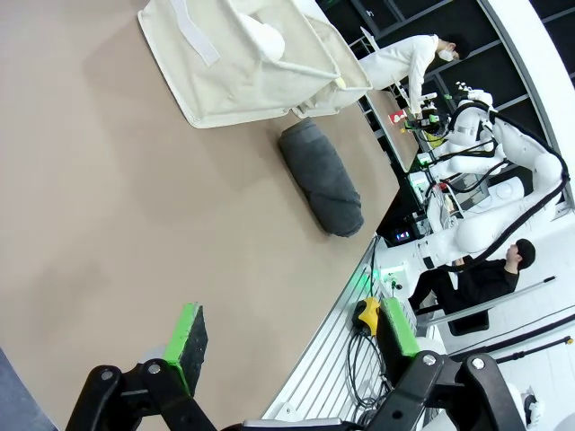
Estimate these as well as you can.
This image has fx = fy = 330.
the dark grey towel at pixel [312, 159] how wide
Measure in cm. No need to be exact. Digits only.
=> 8
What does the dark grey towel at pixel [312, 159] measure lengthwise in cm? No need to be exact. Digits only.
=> 20
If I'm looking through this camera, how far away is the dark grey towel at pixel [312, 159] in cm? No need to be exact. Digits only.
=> 51
